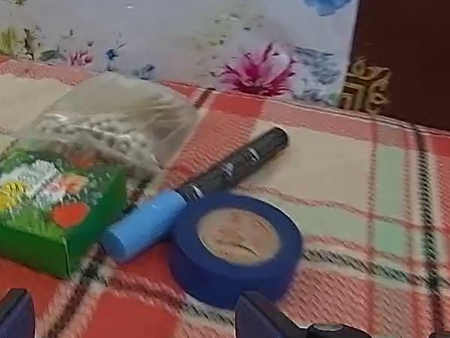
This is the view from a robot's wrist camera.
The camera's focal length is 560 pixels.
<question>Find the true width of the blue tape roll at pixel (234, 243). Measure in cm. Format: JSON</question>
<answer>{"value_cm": 5.2}</answer>
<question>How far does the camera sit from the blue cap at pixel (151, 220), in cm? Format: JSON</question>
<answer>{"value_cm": 23.4}</answer>
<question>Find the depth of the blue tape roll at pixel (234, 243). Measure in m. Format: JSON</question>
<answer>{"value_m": 0.224}</answer>
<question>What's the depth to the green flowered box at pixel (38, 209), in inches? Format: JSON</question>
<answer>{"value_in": 8.8}</answer>
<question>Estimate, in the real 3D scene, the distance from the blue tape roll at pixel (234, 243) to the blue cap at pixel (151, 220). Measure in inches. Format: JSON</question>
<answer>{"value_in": 1.4}</answer>
